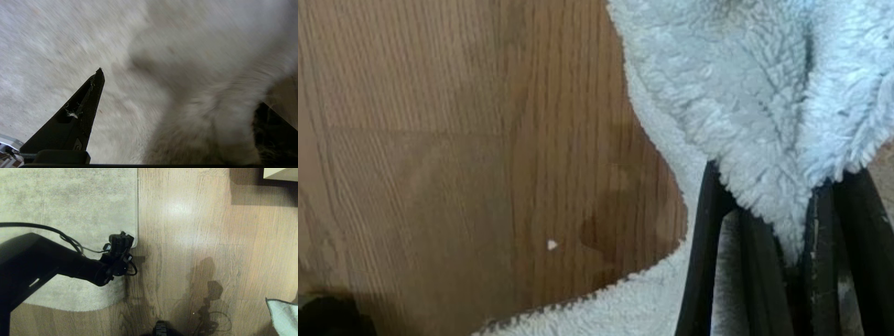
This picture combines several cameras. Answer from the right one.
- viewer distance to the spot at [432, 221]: 555 mm
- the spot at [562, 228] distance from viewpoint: 533 mm
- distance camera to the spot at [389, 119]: 533 mm
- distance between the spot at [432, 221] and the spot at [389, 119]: 80 mm
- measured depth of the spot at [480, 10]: 487 mm
